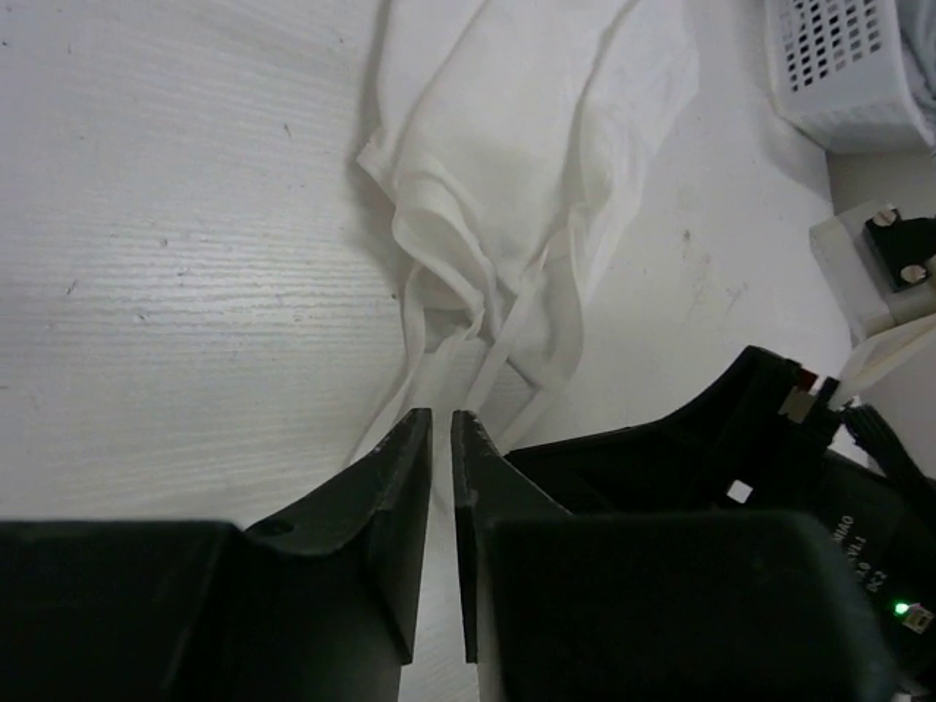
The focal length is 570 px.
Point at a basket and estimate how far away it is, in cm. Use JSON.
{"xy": [837, 50], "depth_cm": 50.6}
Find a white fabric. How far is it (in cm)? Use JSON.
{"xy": [528, 110], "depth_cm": 30.2}
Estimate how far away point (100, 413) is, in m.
0.160
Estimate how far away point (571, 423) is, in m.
0.298
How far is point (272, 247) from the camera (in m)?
0.199
